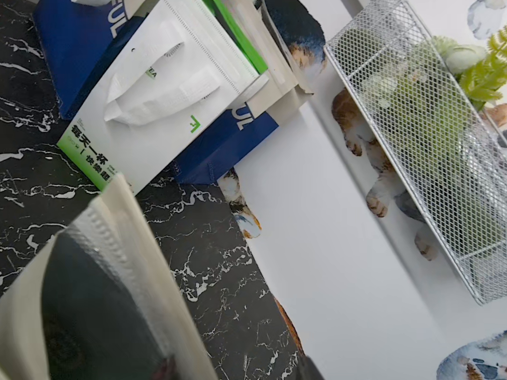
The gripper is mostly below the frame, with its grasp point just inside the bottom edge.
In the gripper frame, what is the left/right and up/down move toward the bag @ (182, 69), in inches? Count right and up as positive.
-2.6, 1.9
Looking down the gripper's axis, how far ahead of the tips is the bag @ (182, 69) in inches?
11.8
